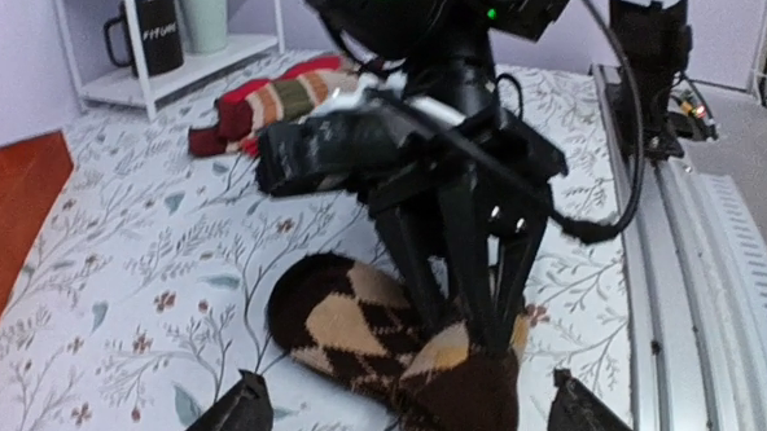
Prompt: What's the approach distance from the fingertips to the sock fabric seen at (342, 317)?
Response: 10.2 cm

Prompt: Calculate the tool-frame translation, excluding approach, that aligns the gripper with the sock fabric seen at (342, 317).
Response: left 3.3 cm, down 7.0 cm

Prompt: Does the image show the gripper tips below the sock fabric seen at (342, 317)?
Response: yes

